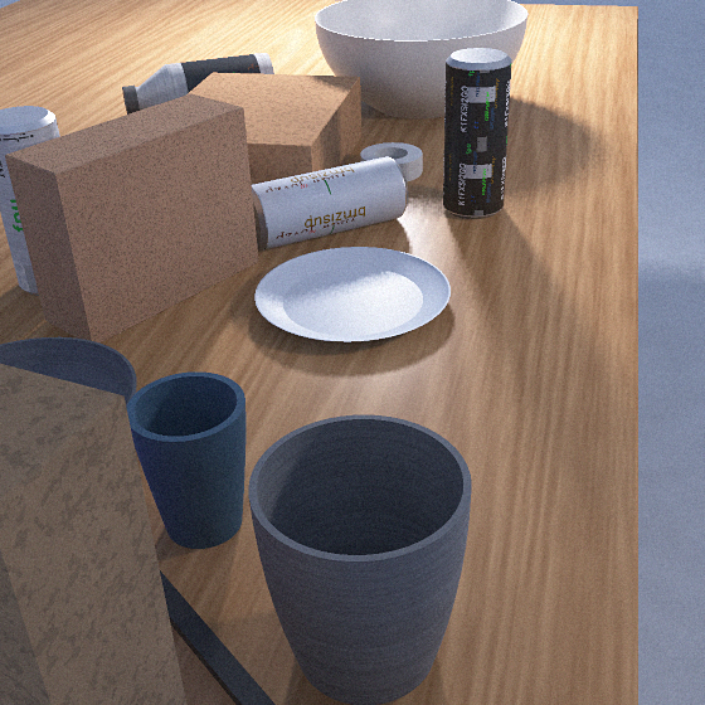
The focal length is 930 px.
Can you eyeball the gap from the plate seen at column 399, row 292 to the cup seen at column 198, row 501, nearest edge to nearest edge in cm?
15 cm.

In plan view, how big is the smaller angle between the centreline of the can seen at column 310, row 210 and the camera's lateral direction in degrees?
26 degrees.

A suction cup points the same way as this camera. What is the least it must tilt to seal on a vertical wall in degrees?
32 degrees.

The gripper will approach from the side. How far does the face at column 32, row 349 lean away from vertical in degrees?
16 degrees.

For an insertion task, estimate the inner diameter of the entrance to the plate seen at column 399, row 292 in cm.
14 cm.

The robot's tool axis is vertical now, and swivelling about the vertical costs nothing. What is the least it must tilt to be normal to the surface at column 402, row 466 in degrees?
87 degrees.

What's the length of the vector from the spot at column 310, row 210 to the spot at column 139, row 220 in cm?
16 cm.

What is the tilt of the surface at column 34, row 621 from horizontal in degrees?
90 degrees.

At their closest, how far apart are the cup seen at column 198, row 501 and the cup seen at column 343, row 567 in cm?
5 cm.

